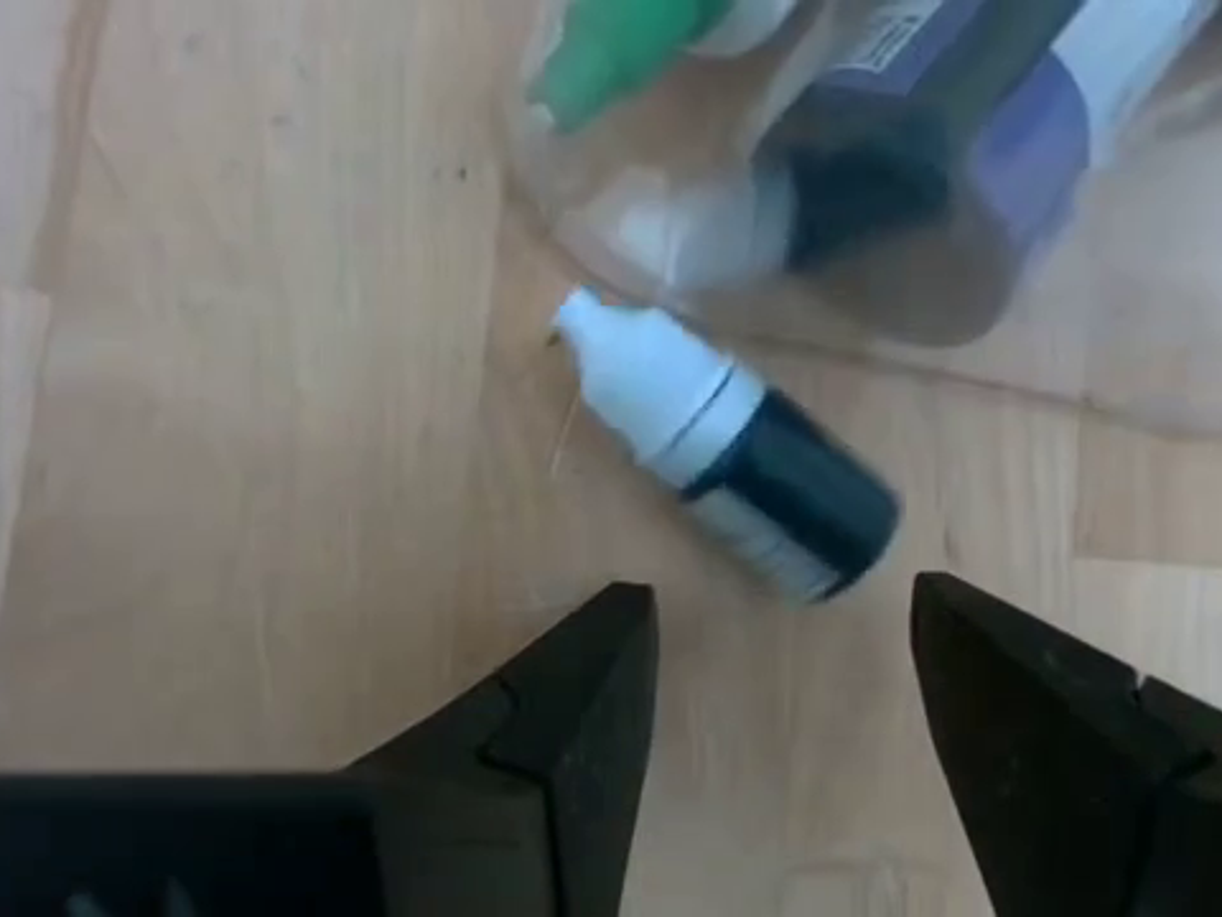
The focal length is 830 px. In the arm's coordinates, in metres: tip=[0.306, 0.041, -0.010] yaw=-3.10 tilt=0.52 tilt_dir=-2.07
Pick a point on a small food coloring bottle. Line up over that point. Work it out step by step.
Small food coloring bottle: at (734, 477)
Spot straight below the gripper: (785, 607)
Error right in the picture ≈ -0.011 m
Error up in the picture ≈ 0.016 m
Picture right, in the arm's axes = (cos(yaw), sin(yaw)) = (cos(-3.10), sin(-3.10)) = (-0.999, -0.042)
Picture up, in the arm's axes = (-sin(yaw), cos(yaw)) = (0.042, -0.999)
Move = error right · picture right + error up · picture up = -0.011 · (-0.999, -0.042) + 0.016 · (0.042, -0.999) = (0.012, -0.016) m
New position = tip + move = (0.306, 0.041) + (0.012, -0.016) = (0.318, 0.025) m
Distance to move = √(0.012² + (-0.016)²) = 0.02000 m
Already lined up (within 0.02 m)? 0.02000 ≥ 0.02, so no
